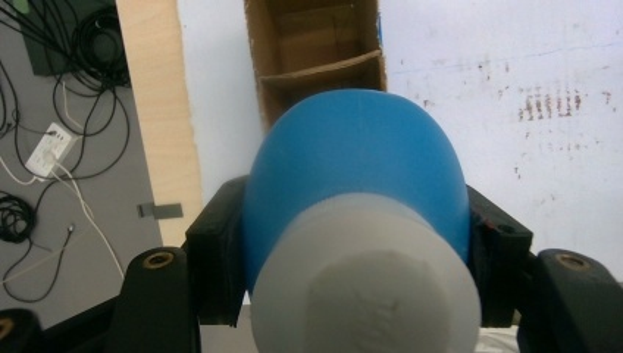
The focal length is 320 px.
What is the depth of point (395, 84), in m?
0.403
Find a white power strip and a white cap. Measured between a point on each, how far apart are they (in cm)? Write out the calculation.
White power strip: pixel (55, 144), depth: about 114.8 cm
White cap: pixel (366, 289), depth: about 5.4 cm
Offset in the image plane: about 95.1 cm
Depth offset = 114.8 - 5.4 = 109.4 cm
Straight-line distance = sqrt(offset in the image plane^2 + depth offset^2) = sqrt(95.1^2 + 109.4^2) = 145.0 cm
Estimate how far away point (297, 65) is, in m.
0.402
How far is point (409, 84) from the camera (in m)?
0.401
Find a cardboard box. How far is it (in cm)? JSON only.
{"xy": [315, 40], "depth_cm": 39.5}
